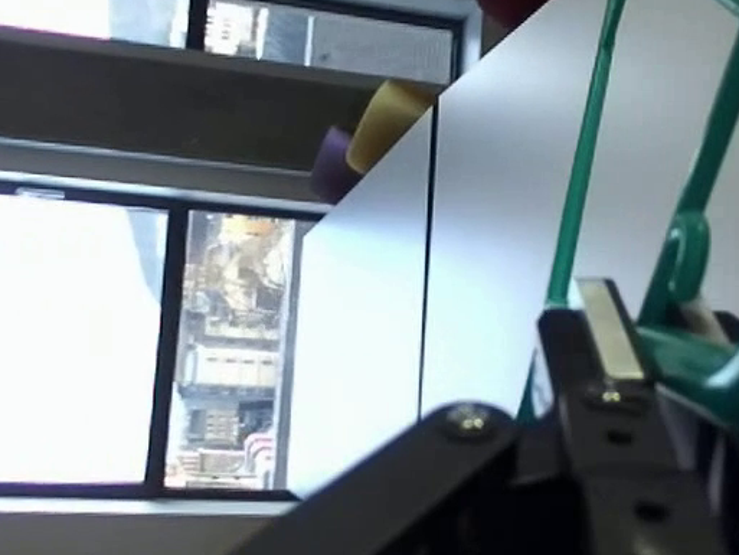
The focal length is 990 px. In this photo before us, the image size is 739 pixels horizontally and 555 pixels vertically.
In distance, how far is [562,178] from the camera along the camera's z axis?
998mm

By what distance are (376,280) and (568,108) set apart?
0.88 m

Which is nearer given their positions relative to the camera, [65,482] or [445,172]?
[445,172]

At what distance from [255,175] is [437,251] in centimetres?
186.1

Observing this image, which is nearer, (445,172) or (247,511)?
(445,172)

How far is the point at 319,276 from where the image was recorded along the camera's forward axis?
2.54m

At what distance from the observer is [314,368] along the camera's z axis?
248.1cm

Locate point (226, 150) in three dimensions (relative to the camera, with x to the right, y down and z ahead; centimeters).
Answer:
(-44.4, -40.4, 314.8)

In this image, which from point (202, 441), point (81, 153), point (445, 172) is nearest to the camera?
point (445, 172)

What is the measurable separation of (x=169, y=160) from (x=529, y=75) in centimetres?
217.0

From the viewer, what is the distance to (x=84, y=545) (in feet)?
10.21

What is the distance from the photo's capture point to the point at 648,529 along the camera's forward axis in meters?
0.10

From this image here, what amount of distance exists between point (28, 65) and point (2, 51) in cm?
8.1

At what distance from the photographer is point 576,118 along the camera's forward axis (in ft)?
3.17

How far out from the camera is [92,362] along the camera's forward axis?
10.956ft

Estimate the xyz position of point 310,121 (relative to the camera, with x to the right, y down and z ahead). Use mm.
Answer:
(-185, -507, 3200)

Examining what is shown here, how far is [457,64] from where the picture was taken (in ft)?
12.01

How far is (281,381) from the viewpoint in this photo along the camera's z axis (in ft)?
11.37

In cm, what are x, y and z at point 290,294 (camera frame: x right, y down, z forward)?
(-26.7, 5.7, 346.7)

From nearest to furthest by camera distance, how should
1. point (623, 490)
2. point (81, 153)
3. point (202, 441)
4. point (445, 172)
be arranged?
point (623, 490) < point (445, 172) < point (81, 153) < point (202, 441)

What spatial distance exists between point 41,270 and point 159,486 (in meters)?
0.81

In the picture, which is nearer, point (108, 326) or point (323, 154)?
point (323, 154)

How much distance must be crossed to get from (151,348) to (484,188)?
232.1 centimetres
